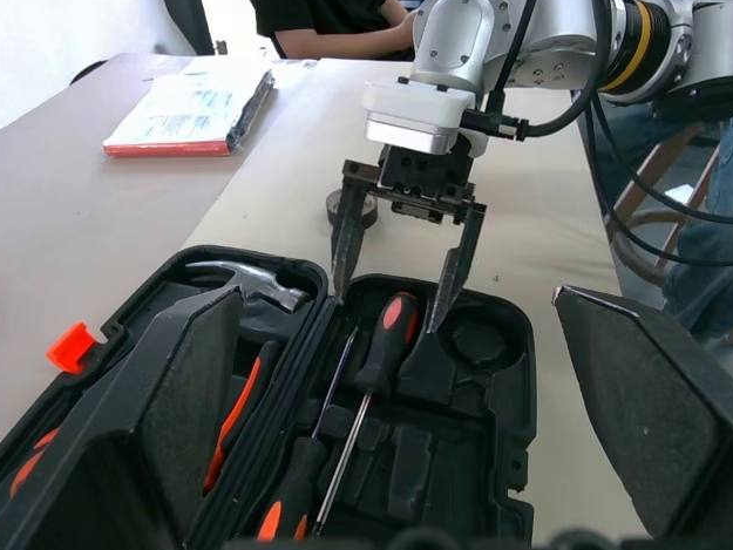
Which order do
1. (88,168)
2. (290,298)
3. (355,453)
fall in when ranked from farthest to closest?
(88,168) → (290,298) → (355,453)

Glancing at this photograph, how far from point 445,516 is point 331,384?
0.10 m

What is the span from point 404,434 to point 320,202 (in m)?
0.27

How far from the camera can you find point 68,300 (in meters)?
0.37

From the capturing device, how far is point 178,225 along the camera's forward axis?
0.44 metres

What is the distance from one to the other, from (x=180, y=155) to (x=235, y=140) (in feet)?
0.21

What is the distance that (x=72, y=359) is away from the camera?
0.951 feet

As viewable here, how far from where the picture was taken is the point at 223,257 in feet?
1.20

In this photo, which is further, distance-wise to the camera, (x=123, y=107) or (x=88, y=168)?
(x=123, y=107)

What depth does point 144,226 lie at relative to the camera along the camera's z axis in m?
0.44

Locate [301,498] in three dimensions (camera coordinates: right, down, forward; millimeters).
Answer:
(-33, 116, 237)

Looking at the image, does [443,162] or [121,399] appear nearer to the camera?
[121,399]

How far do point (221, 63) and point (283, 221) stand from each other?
436mm

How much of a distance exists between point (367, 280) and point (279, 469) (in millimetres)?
145

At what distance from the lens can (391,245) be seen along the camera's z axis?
414 mm

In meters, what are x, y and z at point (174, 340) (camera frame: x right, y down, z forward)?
(-0.030, 0.010, 0.071)

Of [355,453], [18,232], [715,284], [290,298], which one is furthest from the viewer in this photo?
[715,284]

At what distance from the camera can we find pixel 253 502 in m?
0.23

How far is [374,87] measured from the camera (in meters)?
0.21

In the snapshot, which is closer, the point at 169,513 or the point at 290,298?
the point at 169,513

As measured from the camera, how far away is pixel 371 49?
1.01 metres

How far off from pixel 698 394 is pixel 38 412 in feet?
1.07

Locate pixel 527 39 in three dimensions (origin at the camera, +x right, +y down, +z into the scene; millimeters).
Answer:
(88, -130, 255)
